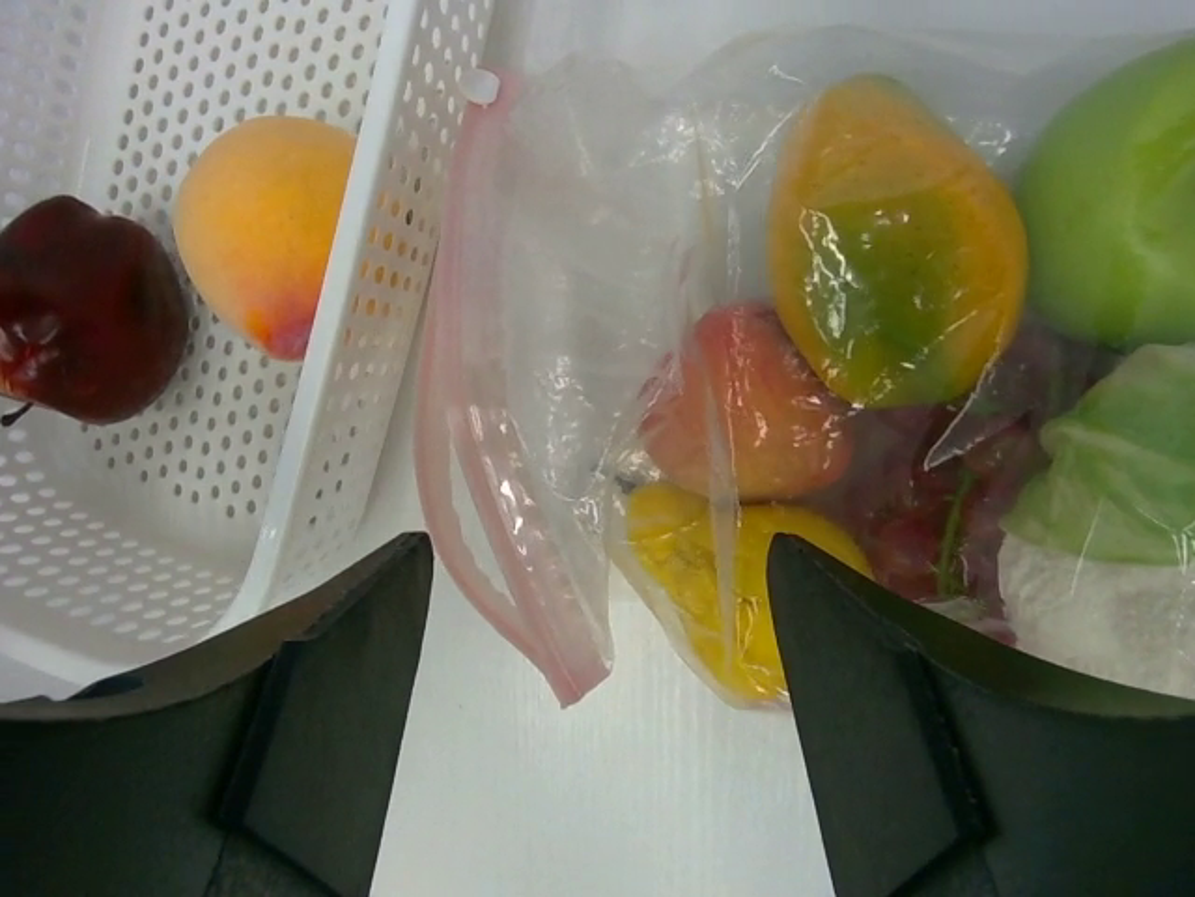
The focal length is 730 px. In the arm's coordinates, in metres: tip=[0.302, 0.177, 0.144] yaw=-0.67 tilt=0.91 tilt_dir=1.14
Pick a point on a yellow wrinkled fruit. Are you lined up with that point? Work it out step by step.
Yellow wrinkled fruit: pixel (669, 522)
Spot straight below the gripper: (681, 518)
Offset right in the image ≈ -0.005 m
Offset up in the image ≈ -0.002 m
Image right, in the arm's axes = (cos(yaw), sin(yaw)) = (cos(-0.67), sin(-0.67)) = (0.784, -0.621)
Image up, in the arm's axes = (-sin(yaw), cos(yaw)) = (0.621, 0.784)
Move = offset right * image right + offset up * image up = -0.005 * (0.784, -0.621) + (-0.002) * (0.621, 0.784) = (-0.005, 0.002) m
Target = tip + move = (0.302, 0.177) + (-0.005, 0.002) = (0.297, 0.179) m
Length of the move = sqrt((-0.005)^2 + 0.002^2) = 0.005 m
Lined up (within 0.02 m)? 0.005 < 0.02, so yes
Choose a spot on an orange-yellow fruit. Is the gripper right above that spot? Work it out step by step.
Orange-yellow fruit: pixel (264, 191)
Spot straight below the gripper: (681, 518)
Offset right in the image ≈ -0.124 m
Offset up in the image ≈ 0.105 m
Image right, in the arm's axes = (cos(yaw), sin(yaw)) = (cos(-0.67), sin(-0.67)) = (0.784, -0.621)
Image up, in the arm's axes = (-sin(yaw), cos(yaw)) = (0.621, 0.784)
Move = offset right * image right + offset up * image up = -0.124 * (0.784, -0.621) + 0.105 * (0.621, 0.784) = (-0.032, 0.159) m
Target = tip + move = (0.302, 0.177) + (-0.032, 0.159) = (0.270, 0.336) m
Length of the move = sqrt((-0.032)^2 + 0.159^2) = 0.162 m
Lined up (within 0.02 m)? 0.162 >= 0.02, so no
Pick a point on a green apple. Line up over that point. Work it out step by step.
Green apple: pixel (1106, 187)
Spot straight below the gripper: (681, 518)
Offset right in the image ≈ 0.111 m
Offset up in the image ≈ 0.083 m
Image right, in the arm's axes = (cos(yaw), sin(yaw)) = (cos(-0.67), sin(-0.67)) = (0.784, -0.621)
Image up, in the arm's axes = (-sin(yaw), cos(yaw)) = (0.621, 0.784)
Move = offset right * image right + offset up * image up = 0.111 * (0.784, -0.621) + 0.083 * (0.621, 0.784) = (0.139, -0.004) m
Target = tip + move = (0.302, 0.177) + (0.139, -0.004) = (0.441, 0.173) m
Length of the move = sqrt(0.139^2 + (-0.004)^2) = 0.139 m
Already lined up (within 0.02 m)? 0.139 >= 0.02, so no
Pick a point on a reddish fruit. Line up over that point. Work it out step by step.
Reddish fruit: pixel (94, 303)
Spot straight below the gripper: (681, 518)
Offset right in the image ≈ -0.223 m
Offset up in the image ≈ 0.081 m
Image right, in the arm's axes = (cos(yaw), sin(yaw)) = (cos(-0.67), sin(-0.67)) = (0.784, -0.621)
Image up, in the arm's axes = (-sin(yaw), cos(yaw)) = (0.621, 0.784)
Move = offset right * image right + offset up * image up = -0.223 * (0.784, -0.621) + 0.081 * (0.621, 0.784) = (-0.125, 0.202) m
Target = tip + move = (0.302, 0.177) + (-0.125, 0.202) = (0.177, 0.379) m
Length of the move = sqrt((-0.125)^2 + 0.202^2) = 0.238 m
Already lined up (within 0.02 m)? 0.238 >= 0.02, so no
